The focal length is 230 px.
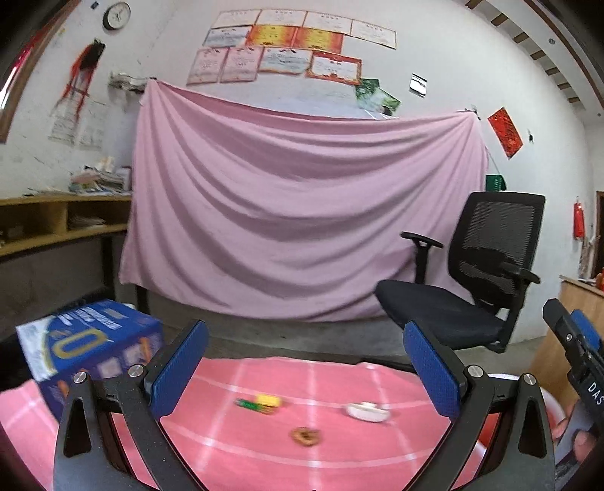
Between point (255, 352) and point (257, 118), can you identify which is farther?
point (255, 352)

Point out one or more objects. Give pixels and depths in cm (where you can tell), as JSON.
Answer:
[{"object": "pink cloth", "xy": [264, 453]}, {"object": "yellow scrap", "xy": [268, 400], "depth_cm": 24.3}]

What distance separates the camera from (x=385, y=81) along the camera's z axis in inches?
36.86

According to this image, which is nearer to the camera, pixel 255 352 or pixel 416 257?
pixel 416 257

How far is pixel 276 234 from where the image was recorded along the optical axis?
99.6cm

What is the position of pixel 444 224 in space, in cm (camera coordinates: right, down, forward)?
(70.8, -15.3, 100.2)

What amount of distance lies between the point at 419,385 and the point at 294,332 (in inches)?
35.70

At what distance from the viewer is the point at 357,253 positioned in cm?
103.7

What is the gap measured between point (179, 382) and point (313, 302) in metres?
0.98

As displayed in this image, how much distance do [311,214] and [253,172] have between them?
0.32 meters

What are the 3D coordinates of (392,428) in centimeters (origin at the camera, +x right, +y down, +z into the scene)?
(11.0, 21.4, 21.2)

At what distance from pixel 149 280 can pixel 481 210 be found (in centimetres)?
158.4

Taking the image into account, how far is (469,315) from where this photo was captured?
1.942ft

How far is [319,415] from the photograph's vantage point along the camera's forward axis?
239 millimetres

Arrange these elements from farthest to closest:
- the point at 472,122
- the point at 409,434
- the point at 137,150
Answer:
the point at 472,122 > the point at 137,150 > the point at 409,434

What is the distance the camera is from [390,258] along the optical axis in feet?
3.39

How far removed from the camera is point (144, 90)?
2.761 ft

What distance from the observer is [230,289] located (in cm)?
100.9
